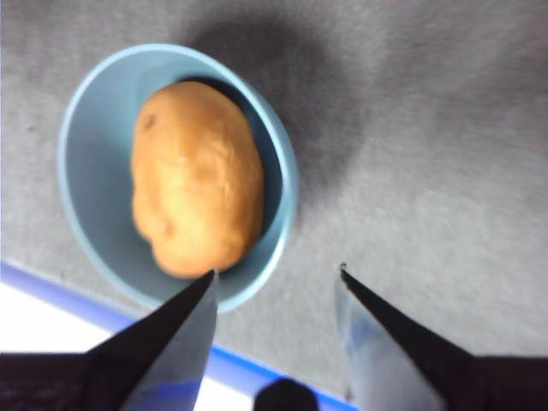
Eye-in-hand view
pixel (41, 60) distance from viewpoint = 24.8 cm
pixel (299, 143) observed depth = 20.2 cm
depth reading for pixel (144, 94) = 18.8 cm
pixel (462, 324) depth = 19.7 cm
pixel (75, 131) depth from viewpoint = 18.5 cm
